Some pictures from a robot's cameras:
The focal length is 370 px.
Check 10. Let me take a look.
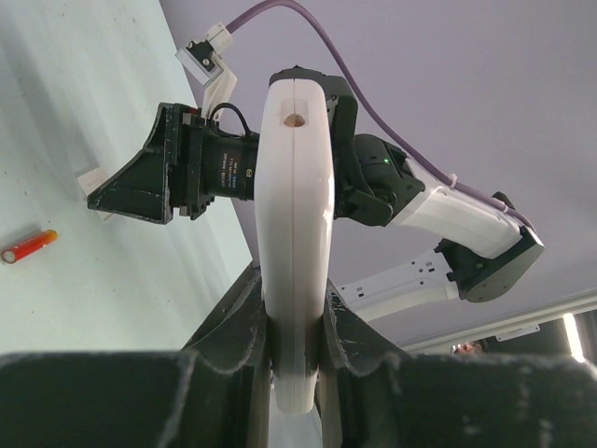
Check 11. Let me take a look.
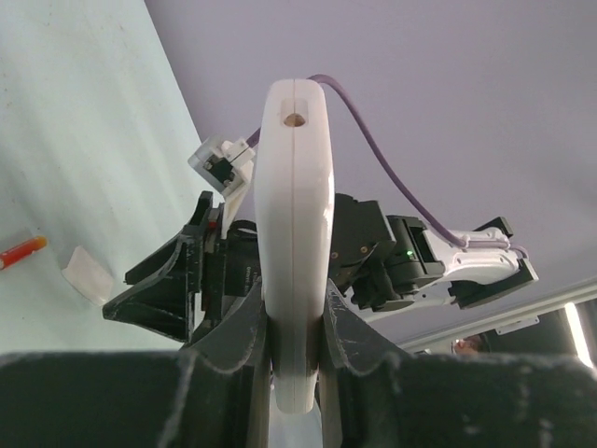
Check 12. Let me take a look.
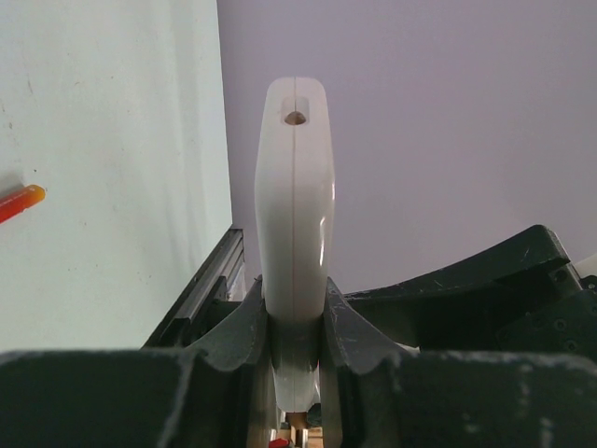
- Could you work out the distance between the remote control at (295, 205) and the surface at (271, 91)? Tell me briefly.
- 0.038m
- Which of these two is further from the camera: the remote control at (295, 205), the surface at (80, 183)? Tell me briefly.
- The surface at (80, 183) is more distant.
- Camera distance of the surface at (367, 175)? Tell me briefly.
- Approximately 0.756m.
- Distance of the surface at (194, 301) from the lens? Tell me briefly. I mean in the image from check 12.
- The surface at (194, 301) sits about 0.497m away.
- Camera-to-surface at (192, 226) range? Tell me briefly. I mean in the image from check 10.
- The surface at (192, 226) sits about 0.557m away.
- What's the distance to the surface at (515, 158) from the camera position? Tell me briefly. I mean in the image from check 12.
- Estimated at 0.736m.
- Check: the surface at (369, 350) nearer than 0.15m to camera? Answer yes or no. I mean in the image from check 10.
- Yes
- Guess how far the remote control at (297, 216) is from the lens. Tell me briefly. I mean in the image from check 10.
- Looks like 0.082m.
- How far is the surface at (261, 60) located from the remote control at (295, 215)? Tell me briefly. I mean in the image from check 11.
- 0.807m
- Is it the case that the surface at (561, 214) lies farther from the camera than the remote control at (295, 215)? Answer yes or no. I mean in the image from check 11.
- Yes
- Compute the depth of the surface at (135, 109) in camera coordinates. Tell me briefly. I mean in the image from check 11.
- It's about 0.532m away.
